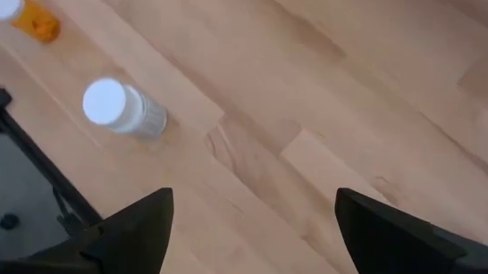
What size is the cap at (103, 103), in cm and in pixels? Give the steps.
Real size ≈ 4.2 cm
Edges: (94, 122), (114, 81)
Size in pixels = √((114 - 94)² + (122 - 81)²) = 46 px
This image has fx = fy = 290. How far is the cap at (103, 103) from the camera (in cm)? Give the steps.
Distance = focal length · real size / size in pixels = 290 · 4.2 / 46 = 26.5 cm
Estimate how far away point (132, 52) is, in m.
0.37
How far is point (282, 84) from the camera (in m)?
0.33
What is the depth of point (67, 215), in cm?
33.5
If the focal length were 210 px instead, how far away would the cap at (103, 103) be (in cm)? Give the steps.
Distance = focal length · real size / size in pixels = 210 · 4.2 / 46 = 19.2 cm
